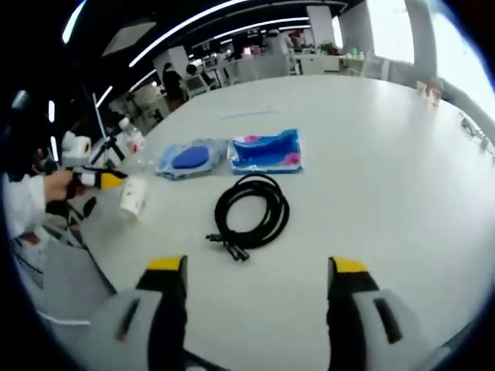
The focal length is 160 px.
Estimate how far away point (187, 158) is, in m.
0.364
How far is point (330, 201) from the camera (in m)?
0.208
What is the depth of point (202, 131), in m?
0.491
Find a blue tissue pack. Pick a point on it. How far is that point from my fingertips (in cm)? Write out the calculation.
Where the fingertips would meet: pixel (267, 253), depth ~ 12.8 cm
Blue tissue pack: pixel (251, 154), depth ~ 30.3 cm
Ahead = object depth - fingertip depth = 30.3 - 12.8 = 17.5 cm
Right of the fingertips ~ -1.6 cm
Down from the fingertips ~ -11.9 cm
Straight-line distance = sqrt(ahead**2 + right**2 + down**2) = sqrt(17.5**2 + (-1.6)**2 + (-11.9)**2) = 21.2 cm
